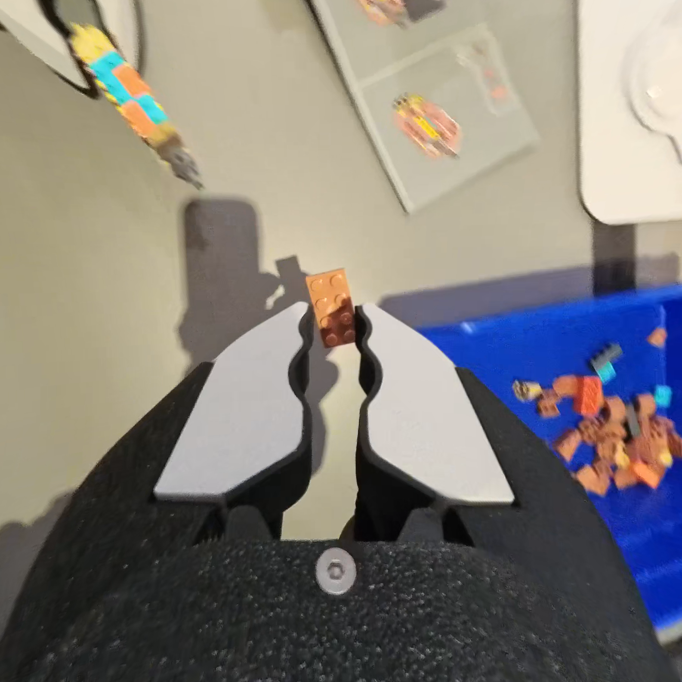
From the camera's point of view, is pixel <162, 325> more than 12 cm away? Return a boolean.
True
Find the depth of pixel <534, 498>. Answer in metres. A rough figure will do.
0.07 m.
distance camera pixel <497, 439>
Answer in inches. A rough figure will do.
3 in.
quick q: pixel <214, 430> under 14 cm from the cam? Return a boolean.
True
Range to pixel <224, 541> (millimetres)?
57 mm.
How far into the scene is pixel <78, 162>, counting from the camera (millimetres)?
209 mm.
